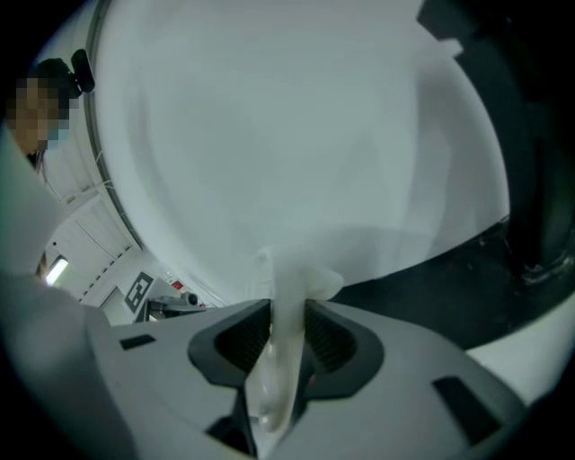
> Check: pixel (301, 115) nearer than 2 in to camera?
no
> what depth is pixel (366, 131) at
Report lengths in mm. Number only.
77
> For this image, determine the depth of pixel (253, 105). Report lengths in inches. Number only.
3.7
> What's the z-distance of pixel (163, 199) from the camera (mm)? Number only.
283
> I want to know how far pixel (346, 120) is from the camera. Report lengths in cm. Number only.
7.9
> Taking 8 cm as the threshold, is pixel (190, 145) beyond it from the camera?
yes
